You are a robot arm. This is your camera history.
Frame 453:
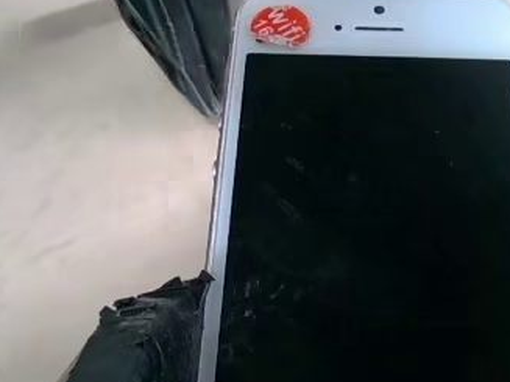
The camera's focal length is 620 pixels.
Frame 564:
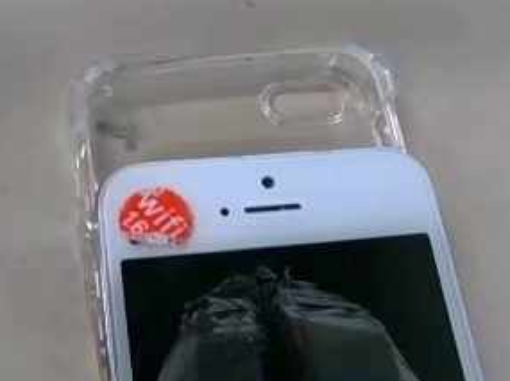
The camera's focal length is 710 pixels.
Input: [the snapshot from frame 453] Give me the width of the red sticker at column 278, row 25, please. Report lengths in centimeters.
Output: 1.2 centimeters.
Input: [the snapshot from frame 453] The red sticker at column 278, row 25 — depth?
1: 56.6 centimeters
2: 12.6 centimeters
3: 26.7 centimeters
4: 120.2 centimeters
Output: 2
